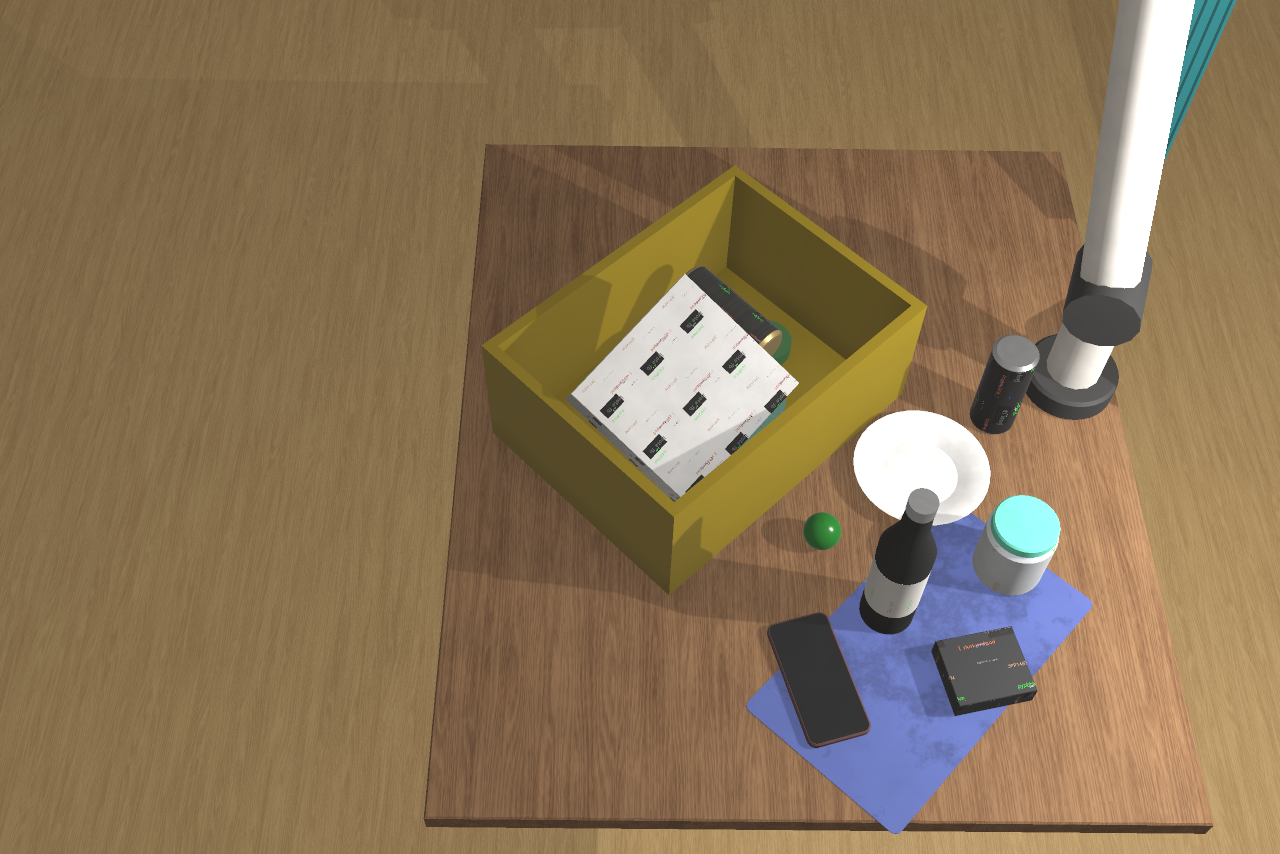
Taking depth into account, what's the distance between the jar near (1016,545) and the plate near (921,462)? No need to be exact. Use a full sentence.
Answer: The segment joining the jar near (1016,545) and the plate near (921,462) has a length of 0.2m.
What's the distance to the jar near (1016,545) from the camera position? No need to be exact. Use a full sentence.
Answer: The range from the camera to the jar near (1016,545) is 1.5m.
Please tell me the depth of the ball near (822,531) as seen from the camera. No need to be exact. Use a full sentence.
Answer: Relative to the camera, the ball near (822,531) sits at a depth of 1.6m.
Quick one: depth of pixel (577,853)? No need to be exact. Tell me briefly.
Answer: Pixel (577,853) lies at roughly 2.4m from the camera.
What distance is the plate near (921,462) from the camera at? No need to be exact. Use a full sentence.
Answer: Seen from the camera, the plate near (921,462) lies at a depth of 1.7m.
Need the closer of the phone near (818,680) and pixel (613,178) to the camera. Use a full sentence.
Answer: In the depth comparison of the phone near (818,680) and pixel (613,178), the closer one is the phone near (818,680).
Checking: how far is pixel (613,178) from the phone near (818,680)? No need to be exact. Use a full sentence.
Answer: The direct distance between pixel (613,178) and the phone near (818,680) works out to 0.8m.
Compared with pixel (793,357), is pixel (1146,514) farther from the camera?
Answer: Yes.
